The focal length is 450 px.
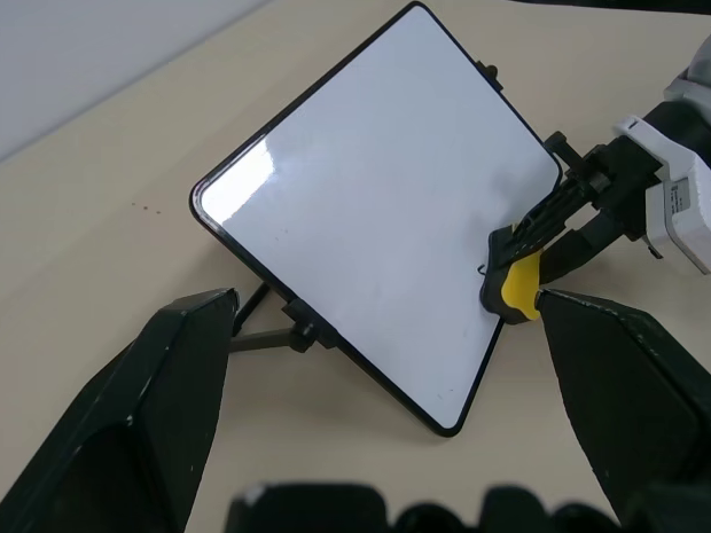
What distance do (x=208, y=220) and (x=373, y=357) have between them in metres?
0.109

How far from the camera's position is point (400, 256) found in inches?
10.72

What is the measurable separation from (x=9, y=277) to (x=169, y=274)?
140mm

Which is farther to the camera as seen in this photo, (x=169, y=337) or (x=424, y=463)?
(x=424, y=463)

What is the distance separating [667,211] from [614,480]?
0.649 ft

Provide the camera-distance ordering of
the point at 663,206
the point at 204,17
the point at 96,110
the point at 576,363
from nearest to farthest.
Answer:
1. the point at 576,363
2. the point at 663,206
3. the point at 96,110
4. the point at 204,17

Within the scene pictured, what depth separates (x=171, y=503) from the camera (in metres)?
0.067

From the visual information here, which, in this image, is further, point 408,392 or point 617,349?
point 408,392

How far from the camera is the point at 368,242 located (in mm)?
262

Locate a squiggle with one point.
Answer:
[483,268]

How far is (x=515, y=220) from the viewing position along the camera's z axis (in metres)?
0.336

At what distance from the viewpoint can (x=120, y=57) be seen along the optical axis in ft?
1.818

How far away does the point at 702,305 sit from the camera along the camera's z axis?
290 mm

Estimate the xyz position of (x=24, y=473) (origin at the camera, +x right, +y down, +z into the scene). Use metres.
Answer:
(-0.041, 0.026, 0.055)

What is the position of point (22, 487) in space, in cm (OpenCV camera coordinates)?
(-4.0, 2.7, 5.4)

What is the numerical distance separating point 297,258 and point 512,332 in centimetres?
15.3

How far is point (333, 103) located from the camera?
274 millimetres

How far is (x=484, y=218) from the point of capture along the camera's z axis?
0.320m
